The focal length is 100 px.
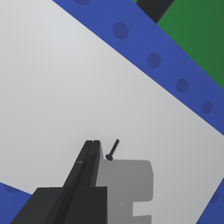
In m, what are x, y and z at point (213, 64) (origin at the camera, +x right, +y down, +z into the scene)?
(1.219, -0.575, 1.191)

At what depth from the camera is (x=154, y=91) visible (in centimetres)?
13.4

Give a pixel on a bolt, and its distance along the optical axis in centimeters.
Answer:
(113, 148), 12.4 centimeters

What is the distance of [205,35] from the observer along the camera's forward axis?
1142 mm

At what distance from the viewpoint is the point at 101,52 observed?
119 millimetres

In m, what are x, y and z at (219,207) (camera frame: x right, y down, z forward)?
(0.187, 0.166, 0.172)

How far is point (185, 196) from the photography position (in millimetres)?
157

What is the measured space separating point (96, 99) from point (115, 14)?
0.340ft

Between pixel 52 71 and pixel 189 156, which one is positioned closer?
pixel 52 71

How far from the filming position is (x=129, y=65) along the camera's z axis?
4.93 inches

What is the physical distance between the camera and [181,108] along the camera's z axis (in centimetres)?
14.3

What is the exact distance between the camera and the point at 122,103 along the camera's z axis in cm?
12.8

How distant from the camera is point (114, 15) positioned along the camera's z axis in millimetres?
118

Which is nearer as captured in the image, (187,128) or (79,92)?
(79,92)

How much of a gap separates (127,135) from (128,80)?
72mm

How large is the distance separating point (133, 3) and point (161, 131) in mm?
166

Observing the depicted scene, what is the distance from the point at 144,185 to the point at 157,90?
0.137 metres
